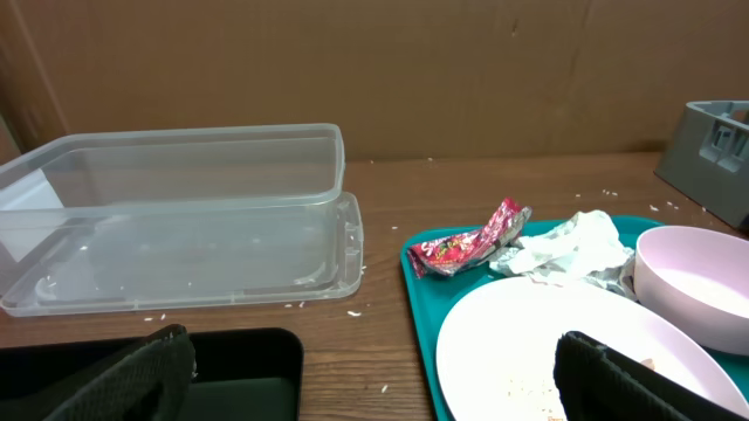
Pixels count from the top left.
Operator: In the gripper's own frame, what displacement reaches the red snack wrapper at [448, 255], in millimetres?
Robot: right by 70 mm, down by 125 mm, forward by 238 mm
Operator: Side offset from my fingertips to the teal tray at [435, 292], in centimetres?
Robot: right by 5.5 cm
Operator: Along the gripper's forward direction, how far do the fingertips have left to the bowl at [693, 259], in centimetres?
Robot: 22.1 cm
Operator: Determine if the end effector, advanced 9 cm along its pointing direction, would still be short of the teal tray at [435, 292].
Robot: yes
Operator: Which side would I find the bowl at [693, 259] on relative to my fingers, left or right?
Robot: right
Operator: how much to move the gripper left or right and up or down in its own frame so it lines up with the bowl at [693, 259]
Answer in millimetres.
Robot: right by 292 mm, down by 118 mm
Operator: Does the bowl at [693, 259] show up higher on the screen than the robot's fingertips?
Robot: yes
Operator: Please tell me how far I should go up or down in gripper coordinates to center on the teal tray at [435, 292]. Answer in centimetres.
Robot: down by 14.6 cm
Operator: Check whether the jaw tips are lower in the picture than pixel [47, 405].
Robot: no
